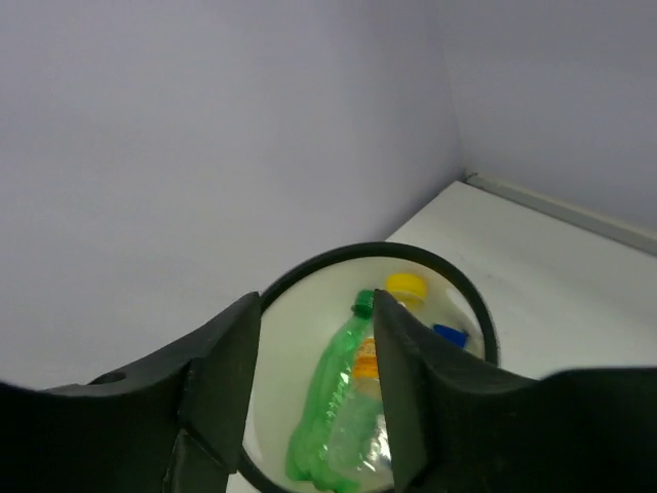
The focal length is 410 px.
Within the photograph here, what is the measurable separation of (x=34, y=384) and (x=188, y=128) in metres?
0.35

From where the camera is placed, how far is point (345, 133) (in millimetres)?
572

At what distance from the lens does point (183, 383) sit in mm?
74

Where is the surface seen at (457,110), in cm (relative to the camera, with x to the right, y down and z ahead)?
(20.6, -22.6, 65.6)

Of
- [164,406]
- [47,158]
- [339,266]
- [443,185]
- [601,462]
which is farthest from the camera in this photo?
[443,185]

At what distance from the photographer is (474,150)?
68.4cm

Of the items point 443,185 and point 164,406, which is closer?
point 164,406

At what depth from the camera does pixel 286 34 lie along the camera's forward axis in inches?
18.61

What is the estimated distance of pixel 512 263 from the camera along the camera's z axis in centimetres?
55.6

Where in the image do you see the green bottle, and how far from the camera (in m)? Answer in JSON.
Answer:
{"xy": [329, 401], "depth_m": 0.299}

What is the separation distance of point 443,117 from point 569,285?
327 millimetres

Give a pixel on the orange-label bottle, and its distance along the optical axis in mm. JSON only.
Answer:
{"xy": [366, 370], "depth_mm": 270}

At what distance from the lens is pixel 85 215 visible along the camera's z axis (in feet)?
1.41

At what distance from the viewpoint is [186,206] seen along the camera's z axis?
488 millimetres

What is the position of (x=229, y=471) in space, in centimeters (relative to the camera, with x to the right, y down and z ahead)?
(-2.6, 5.7, 10.4)

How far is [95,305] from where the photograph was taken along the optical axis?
0.47 m

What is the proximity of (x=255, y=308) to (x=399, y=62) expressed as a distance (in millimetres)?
538

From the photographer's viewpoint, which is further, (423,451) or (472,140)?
(472,140)

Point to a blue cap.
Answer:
(450, 334)

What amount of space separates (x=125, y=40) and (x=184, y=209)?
0.18m
